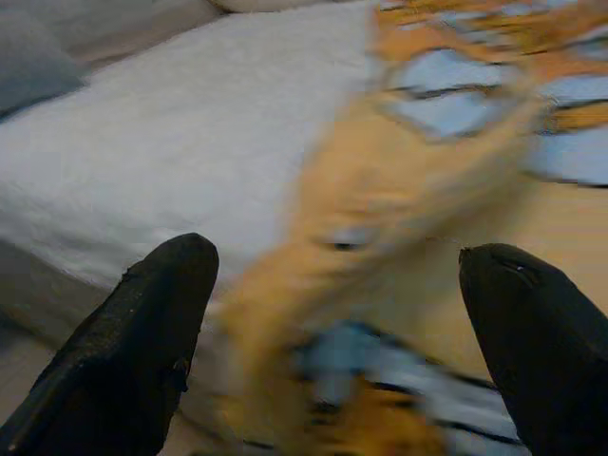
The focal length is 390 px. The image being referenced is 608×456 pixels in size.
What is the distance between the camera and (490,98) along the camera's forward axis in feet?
1.301

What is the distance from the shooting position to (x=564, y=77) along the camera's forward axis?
0.473 meters

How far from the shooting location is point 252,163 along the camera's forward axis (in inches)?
19.24

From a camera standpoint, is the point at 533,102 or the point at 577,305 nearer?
the point at 577,305

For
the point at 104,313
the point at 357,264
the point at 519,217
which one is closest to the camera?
the point at 104,313

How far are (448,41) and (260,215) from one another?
35.5 centimetres

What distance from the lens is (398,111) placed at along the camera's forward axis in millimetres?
387

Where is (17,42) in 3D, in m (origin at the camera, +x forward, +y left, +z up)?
(0.885, 0.656, 0.420)

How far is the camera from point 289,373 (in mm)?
322

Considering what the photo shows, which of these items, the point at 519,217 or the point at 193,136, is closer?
the point at 519,217

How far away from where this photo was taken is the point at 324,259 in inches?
10.97

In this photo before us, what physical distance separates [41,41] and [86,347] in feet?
3.742

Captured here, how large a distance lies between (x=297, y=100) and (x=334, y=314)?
43.0cm

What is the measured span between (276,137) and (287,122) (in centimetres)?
4.5

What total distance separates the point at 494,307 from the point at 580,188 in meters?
0.301

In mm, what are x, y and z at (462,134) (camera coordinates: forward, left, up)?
(333, -133, 80)

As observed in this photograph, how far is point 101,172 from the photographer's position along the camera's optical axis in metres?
0.568

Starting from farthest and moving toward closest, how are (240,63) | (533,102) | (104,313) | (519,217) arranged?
(240,63) → (533,102) → (519,217) → (104,313)

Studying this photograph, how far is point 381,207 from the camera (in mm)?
283

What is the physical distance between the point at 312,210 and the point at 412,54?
31.4 centimetres

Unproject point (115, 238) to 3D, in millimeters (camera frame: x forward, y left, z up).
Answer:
(486, 239, -15)

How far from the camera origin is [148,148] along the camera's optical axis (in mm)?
594

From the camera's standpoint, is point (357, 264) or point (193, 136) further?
point (193, 136)
